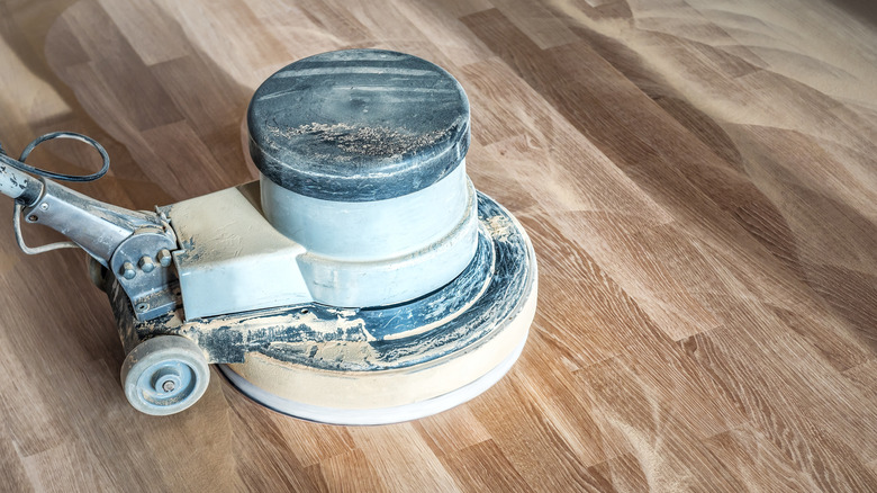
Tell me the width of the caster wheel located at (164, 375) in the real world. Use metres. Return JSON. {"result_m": 0.09}
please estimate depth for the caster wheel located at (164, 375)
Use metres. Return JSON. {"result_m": 1.57}
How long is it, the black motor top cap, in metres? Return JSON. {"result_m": 0.23}
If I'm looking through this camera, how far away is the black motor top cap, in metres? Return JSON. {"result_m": 1.53}
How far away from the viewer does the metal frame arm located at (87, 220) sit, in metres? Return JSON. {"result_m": 1.53}
